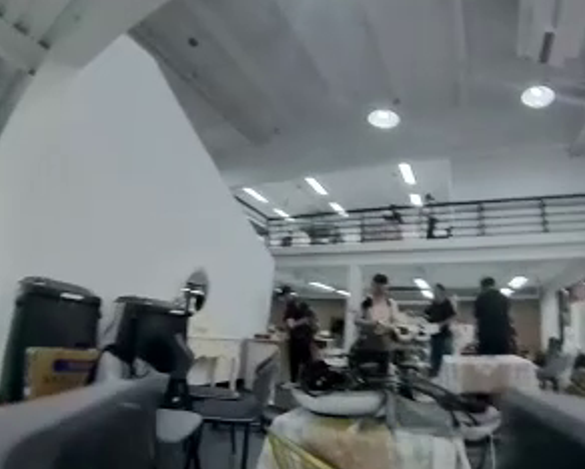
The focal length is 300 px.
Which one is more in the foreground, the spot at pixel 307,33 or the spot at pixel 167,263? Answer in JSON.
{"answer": "spot at pixel 167,263"}
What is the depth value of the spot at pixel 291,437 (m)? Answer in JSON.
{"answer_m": 0.92}
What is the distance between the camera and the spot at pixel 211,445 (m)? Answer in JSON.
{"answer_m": 1.97}
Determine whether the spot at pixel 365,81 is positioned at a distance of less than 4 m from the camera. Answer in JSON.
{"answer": false}
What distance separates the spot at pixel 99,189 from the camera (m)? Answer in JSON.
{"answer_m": 2.41}
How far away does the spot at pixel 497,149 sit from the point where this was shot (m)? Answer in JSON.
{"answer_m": 5.49}
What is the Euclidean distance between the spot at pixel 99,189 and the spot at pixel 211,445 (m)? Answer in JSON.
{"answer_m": 2.26}
